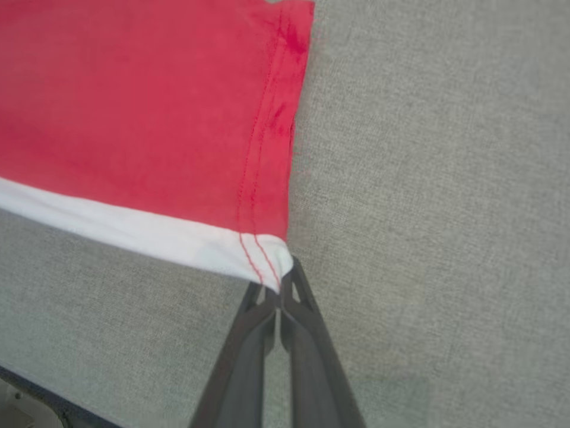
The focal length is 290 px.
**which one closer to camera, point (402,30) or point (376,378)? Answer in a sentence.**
Point (376,378) is nearer the lens.

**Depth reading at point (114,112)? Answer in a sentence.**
It's 0.152 m away.

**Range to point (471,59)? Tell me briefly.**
Roughly 0.162 m from the viewpoint.

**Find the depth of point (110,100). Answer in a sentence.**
The camera is 0.153 m from point (110,100).

